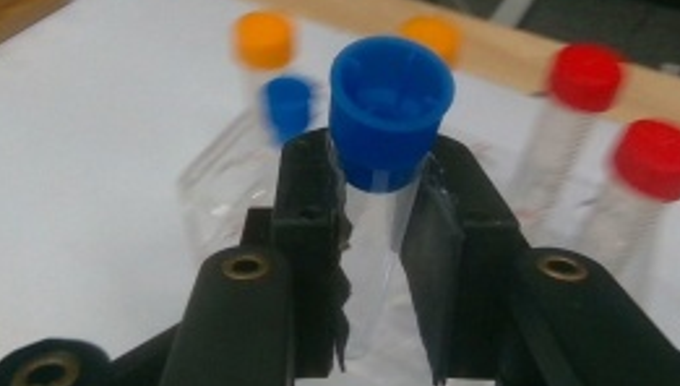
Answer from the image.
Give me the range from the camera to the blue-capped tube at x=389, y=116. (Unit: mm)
71
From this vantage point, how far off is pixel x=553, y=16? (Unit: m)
1.534
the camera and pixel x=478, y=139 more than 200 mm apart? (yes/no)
Yes.
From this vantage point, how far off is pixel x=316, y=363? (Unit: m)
0.083
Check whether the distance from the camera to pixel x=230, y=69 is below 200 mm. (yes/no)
No.
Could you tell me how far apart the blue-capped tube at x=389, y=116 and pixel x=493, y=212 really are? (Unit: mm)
21
